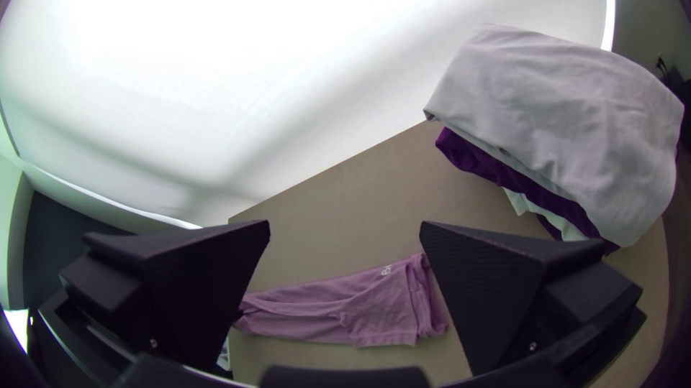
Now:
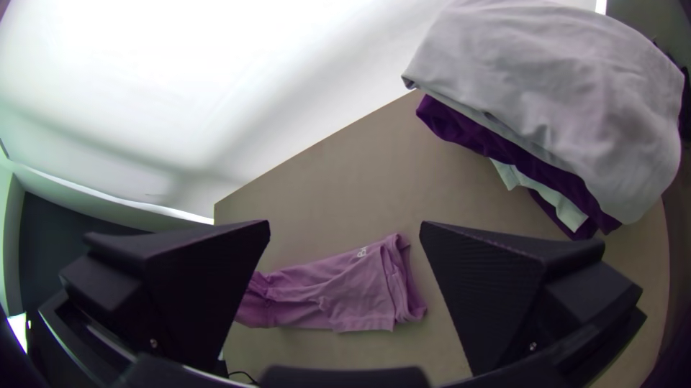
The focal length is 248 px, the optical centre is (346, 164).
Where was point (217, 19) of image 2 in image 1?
[243, 42]
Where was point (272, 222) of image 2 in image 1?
[289, 240]
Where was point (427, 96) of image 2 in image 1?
[446, 129]
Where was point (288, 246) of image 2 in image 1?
[304, 264]
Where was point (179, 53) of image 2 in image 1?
[203, 72]
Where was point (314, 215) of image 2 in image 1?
[331, 235]
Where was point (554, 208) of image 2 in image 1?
[560, 232]
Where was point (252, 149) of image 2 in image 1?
[269, 168]
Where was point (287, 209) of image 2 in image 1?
[304, 228]
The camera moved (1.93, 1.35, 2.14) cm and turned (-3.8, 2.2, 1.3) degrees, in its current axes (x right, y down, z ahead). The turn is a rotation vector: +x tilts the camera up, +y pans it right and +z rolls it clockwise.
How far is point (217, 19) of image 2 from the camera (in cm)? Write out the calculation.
In image 1: (243, 42)
Lens distortion: too large to triangulate
Depth by eye: about 33.1 cm
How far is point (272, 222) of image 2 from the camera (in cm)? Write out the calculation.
In image 1: (289, 240)
Lens distortion: small
With the camera's turn undone = (289, 240) rotated by (3.8, -2.2, -1.3) degrees = (282, 224)
Shift in x = 282 - 272 = 10 px
Pixels from centre = 282 - 346 = -64 px
Depth = (focal length * move right - pixels from centre * move ahead) / shift = (248 * 1.93 - (-64) * 2.14) / 10 = (478.64 - (-136.96)) / 10 = 615.6 / 10 = 61.6 cm
